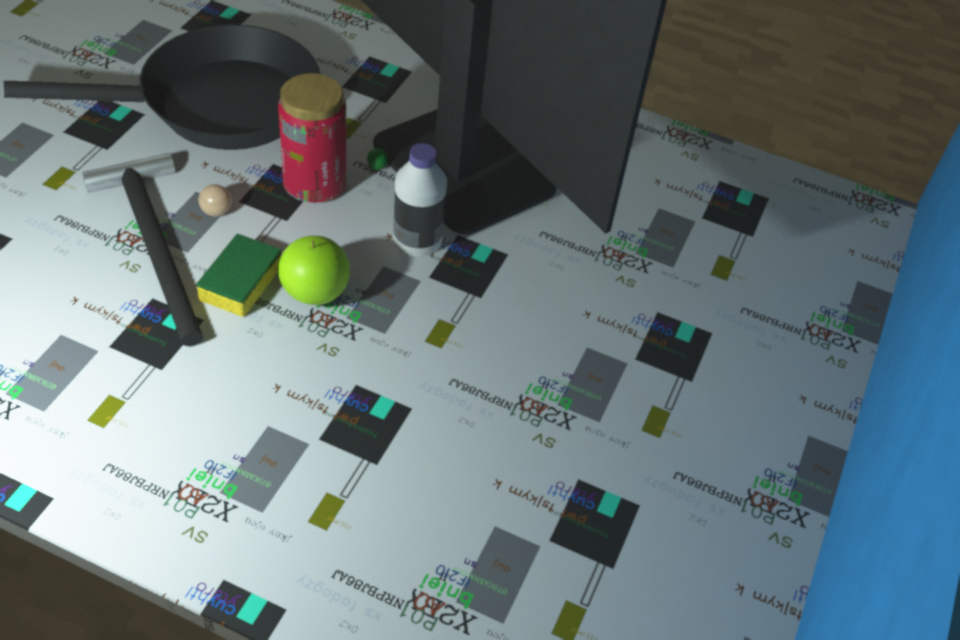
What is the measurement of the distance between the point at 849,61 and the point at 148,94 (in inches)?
91.11

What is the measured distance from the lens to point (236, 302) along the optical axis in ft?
4.270

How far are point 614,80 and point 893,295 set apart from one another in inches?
19.76

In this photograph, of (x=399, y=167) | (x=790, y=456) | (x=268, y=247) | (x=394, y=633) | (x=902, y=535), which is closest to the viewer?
(x=902, y=535)

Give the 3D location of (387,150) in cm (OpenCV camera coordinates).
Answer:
(-12.3, -22.6, 151.3)

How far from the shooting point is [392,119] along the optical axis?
5.153 feet

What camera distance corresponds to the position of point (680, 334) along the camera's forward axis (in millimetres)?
1359

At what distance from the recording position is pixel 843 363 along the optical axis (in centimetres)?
135.2

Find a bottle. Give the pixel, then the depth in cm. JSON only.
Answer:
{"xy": [419, 203], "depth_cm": 133.6}

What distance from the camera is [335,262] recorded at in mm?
1297

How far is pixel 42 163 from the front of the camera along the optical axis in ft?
4.775

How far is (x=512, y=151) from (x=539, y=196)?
0.092 metres

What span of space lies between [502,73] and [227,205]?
0.376 metres

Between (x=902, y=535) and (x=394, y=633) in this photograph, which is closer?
(x=902, y=535)

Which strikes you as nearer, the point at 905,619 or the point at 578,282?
the point at 905,619

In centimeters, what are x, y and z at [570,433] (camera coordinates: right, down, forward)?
(10.0, 12.5, 125.1)

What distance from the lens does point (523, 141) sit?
4.476 feet

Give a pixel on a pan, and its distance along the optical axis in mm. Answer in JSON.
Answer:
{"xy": [203, 84], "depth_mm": 1578}

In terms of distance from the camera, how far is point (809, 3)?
3.400 m
